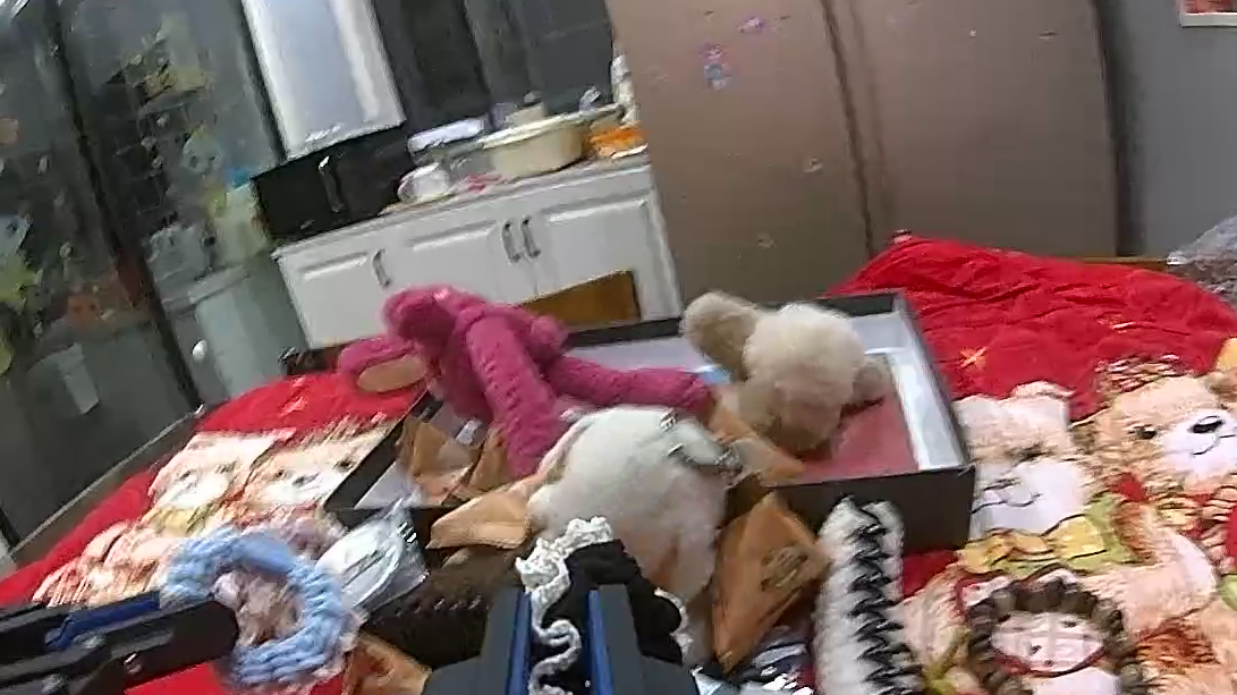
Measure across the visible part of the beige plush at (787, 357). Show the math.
Real size ≈ 7.8 cm
Edges: (740, 299), (839, 422)
Apparent size = √((839 - 740)² + (422 - 299)²) = 158 px
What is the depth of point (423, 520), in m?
0.309
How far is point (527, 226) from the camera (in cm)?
181.1
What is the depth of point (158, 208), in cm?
183.9
